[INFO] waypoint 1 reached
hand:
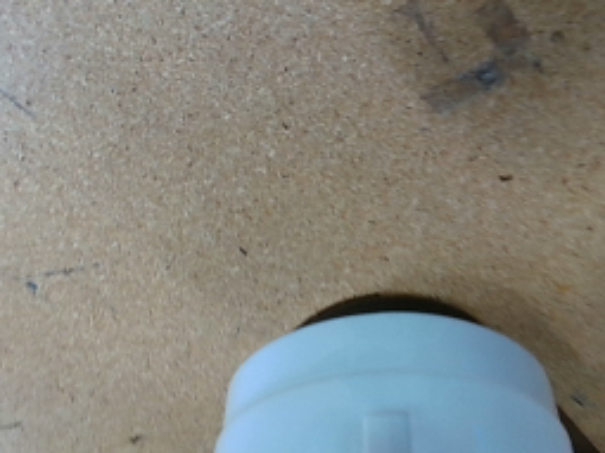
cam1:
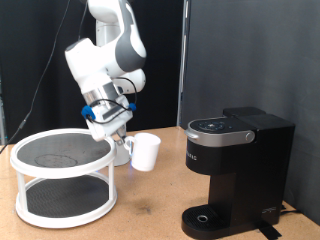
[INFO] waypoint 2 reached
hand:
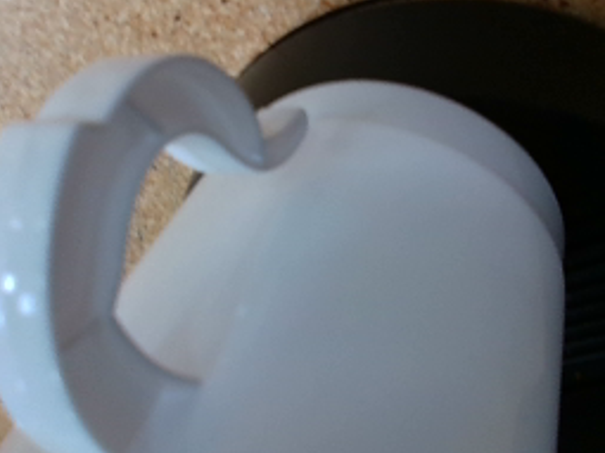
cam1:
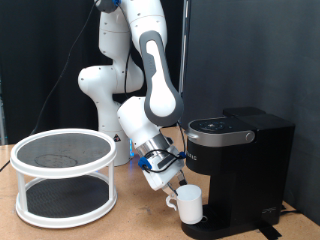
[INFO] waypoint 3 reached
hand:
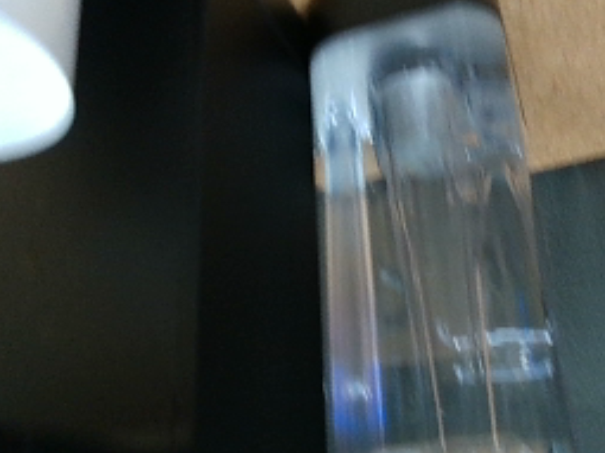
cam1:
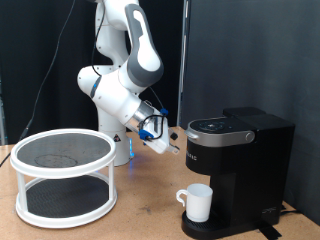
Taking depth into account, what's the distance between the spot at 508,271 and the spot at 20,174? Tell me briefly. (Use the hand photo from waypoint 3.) Looks like 15.8 centimeters.
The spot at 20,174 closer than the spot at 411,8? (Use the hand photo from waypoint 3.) yes
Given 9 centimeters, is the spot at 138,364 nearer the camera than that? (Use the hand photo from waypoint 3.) no
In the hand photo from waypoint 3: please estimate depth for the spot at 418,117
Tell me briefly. 27.5 centimeters.
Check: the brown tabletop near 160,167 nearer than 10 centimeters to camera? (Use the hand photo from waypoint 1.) no
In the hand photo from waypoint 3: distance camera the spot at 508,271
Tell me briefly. About 24.0 centimeters.
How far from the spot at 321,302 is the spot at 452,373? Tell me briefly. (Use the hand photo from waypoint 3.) Somewhere around 5.2 centimeters.
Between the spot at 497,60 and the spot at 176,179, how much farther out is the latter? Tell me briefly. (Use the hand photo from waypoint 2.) About 7.0 centimeters.
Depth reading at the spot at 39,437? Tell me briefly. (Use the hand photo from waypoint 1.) Somewhere near 42.2 centimeters.
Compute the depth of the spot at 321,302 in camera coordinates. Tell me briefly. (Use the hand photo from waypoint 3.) About 25.4 centimeters.
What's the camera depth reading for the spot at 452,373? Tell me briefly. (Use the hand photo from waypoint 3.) Around 22.7 centimeters.
